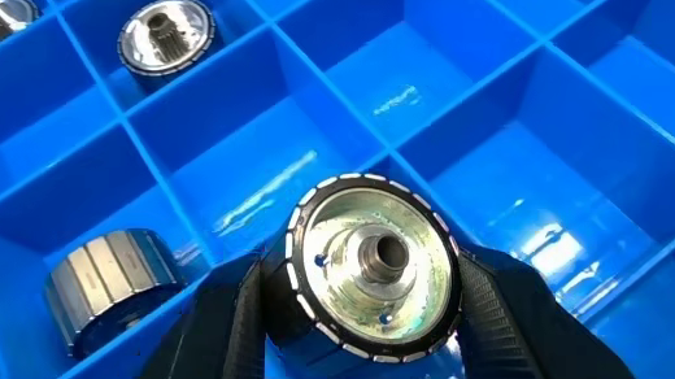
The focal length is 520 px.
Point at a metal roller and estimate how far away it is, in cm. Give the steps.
Location: (114, 279)
Endpoints: (56, 319), (165, 246)
Span in the image = sqrt((165 - 56)^2 + (319 - 246)^2) = 131 px
Real span ≈ 3.3 cm
Depth = focal length * real span / span in the image = 520 * 3.3 / 131 = 13.1 cm
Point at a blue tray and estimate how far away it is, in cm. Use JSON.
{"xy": [532, 53], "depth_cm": 14.1}
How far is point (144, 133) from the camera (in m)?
0.159
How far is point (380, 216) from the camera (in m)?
0.104
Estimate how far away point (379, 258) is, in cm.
9.6
